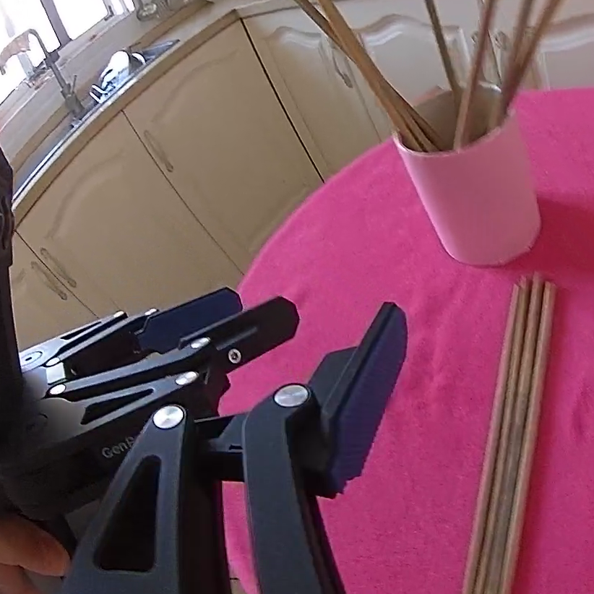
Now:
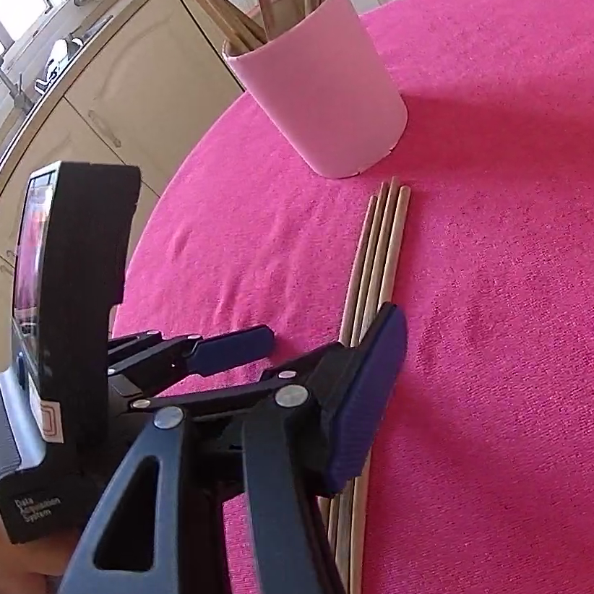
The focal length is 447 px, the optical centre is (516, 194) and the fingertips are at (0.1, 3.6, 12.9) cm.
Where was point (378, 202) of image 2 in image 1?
[523, 293]
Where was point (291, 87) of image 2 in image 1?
[460, 188]
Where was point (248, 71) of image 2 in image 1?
[426, 168]
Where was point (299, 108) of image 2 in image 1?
[466, 206]
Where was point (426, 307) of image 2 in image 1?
[575, 383]
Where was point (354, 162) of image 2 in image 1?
[496, 255]
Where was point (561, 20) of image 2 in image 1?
out of view
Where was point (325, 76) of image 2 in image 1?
[496, 184]
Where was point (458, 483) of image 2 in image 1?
out of view
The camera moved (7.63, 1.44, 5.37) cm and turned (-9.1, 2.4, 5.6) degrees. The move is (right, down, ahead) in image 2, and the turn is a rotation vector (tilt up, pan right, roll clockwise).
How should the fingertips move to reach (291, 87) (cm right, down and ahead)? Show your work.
Match in image 1: (460, 188)
Lens distortion: too large to triangulate
Estimated depth ≈ 21.2 cm
Right of the camera ≈ -12.0 cm
Down from the camera ≈ -5.7 cm
Offset = (right, down, depth) - fingertips = (-12.0, -5.7, 21.2) - (0.1, 3.6, 12.9) = (-12.1, -9.3, 8.3) cm
Between the fingers? no
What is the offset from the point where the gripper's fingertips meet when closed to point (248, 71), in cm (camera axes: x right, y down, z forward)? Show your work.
Match in image 1: (426, 168)
Lens distortion: too large to triangulate
Estimated depth ≈ 20.0 cm
Right of the camera ≈ -14.3 cm
Down from the camera ≈ -6.5 cm
Offset = (right, down, depth) - fingertips = (-14.3, -6.5, 20.0) - (0.1, 3.6, 12.9) = (-14.4, -10.1, 7.1) cm
Between the fingers? no
